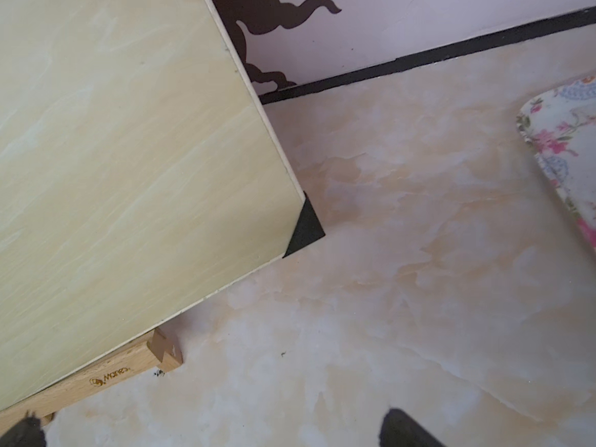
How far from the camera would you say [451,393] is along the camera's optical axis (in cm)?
22.9

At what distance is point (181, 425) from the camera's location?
25.4 cm

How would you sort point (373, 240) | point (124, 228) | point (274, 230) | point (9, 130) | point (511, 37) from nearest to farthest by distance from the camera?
point (9, 130), point (124, 228), point (274, 230), point (373, 240), point (511, 37)

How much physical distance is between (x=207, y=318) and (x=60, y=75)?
0.688 feet

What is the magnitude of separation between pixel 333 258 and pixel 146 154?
0.554 ft

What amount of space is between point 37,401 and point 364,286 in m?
0.294

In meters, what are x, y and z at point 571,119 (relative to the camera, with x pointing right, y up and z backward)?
(0.179, 0.065, -0.292)

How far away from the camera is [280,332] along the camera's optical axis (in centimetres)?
27.2

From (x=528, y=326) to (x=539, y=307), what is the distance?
1.3 cm

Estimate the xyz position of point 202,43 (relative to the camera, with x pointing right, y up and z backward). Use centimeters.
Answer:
(-4.8, 8.3, -16.7)

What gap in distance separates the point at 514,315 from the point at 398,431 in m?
0.179

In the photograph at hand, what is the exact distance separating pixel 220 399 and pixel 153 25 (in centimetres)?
23.9

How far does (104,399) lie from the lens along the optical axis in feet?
0.926

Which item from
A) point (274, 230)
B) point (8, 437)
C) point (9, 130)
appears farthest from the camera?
point (274, 230)

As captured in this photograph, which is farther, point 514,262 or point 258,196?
point 514,262

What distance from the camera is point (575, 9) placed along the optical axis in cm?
37.1

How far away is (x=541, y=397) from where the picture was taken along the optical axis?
8.67 inches

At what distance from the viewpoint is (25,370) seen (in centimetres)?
24.1

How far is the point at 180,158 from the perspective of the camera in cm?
18.8

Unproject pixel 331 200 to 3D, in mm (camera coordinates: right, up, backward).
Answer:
(26, 19, -322)

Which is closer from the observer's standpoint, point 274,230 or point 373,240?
point 274,230

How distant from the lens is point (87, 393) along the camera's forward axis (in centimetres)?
26.2
